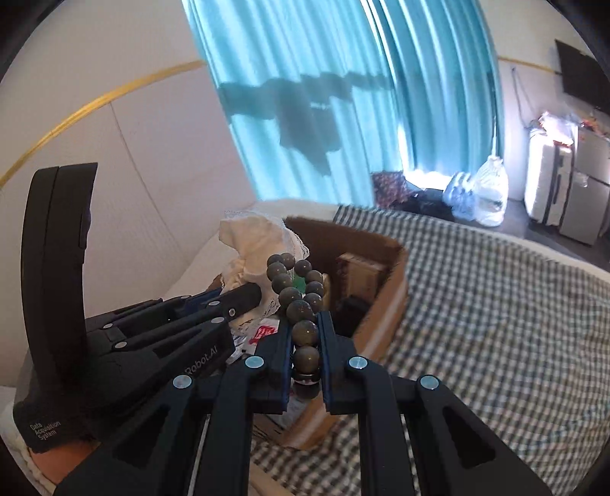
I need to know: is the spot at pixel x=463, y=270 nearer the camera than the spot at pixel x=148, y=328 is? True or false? false
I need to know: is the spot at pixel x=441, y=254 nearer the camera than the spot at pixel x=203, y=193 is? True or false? true
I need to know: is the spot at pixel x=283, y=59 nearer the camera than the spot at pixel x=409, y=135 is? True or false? true
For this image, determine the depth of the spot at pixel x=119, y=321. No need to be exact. approx. 4 inches
